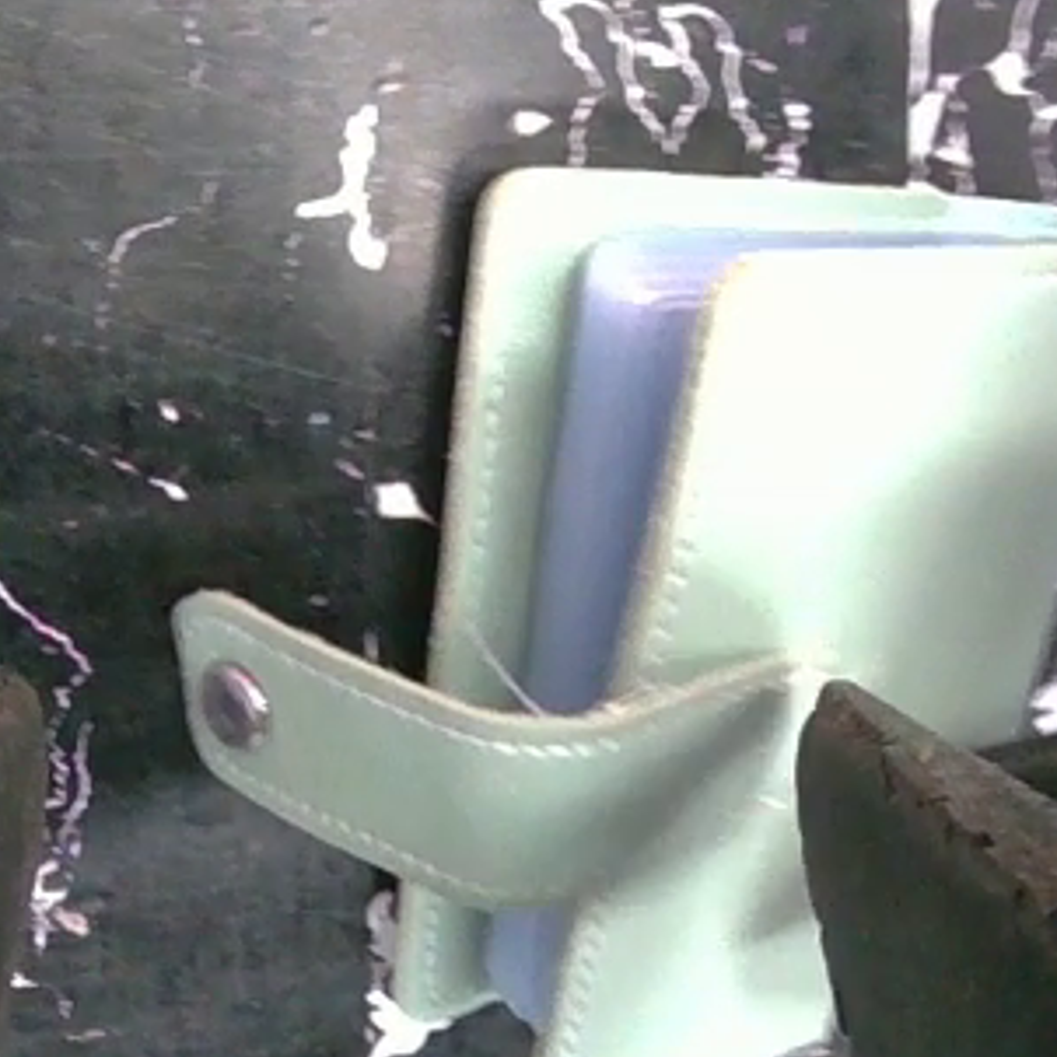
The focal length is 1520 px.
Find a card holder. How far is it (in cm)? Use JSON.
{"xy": [904, 390], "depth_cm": 15.4}
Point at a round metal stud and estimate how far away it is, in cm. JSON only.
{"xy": [232, 705], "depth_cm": 16.1}
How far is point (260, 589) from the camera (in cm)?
16.7
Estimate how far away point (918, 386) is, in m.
0.155
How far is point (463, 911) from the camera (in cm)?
18.5
